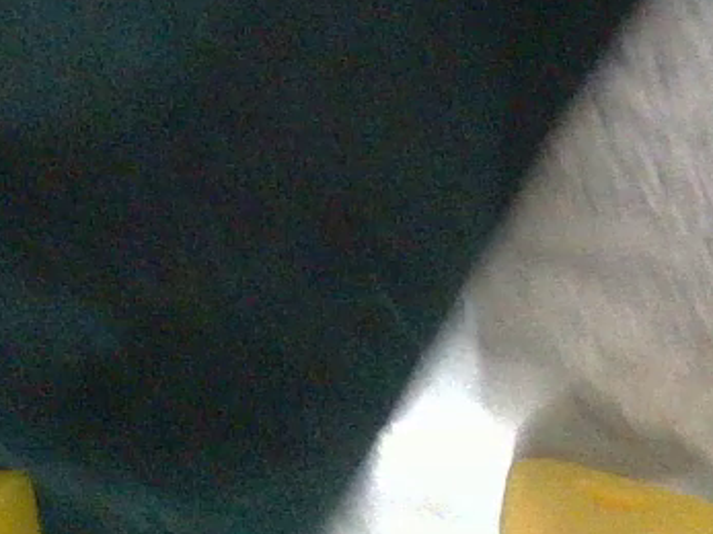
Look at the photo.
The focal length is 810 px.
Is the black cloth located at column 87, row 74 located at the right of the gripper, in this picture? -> no
